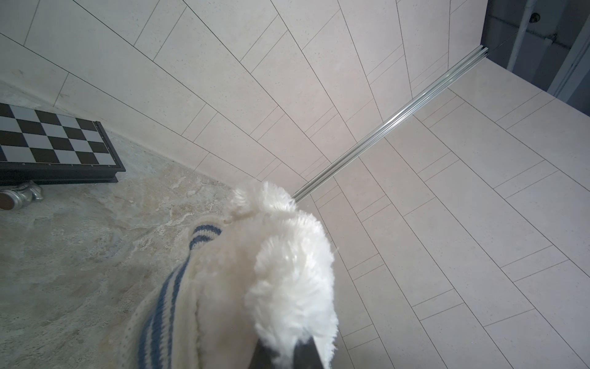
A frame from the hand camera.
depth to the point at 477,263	23 inches
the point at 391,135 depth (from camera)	33 inches
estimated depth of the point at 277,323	3 inches
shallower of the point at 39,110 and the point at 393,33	The point at 39,110
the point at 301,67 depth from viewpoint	23 inches
